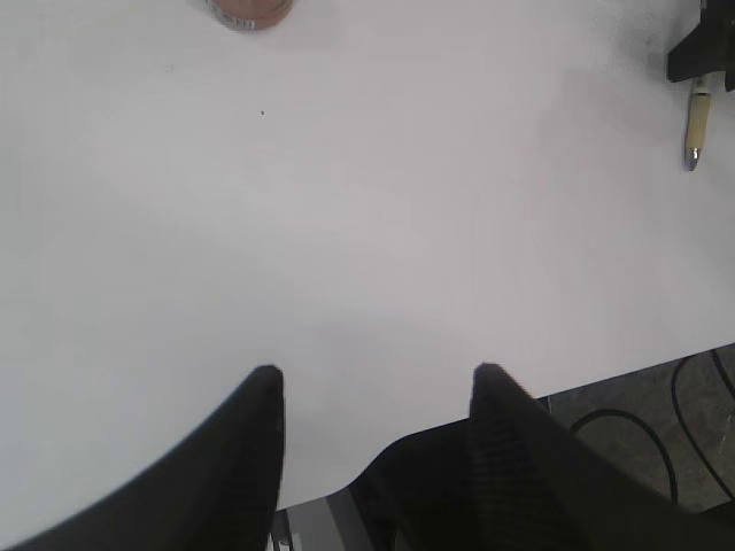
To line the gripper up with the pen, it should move 234 millimetres right and 32 millimetres up.
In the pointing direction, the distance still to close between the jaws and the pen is 323 millimetres.
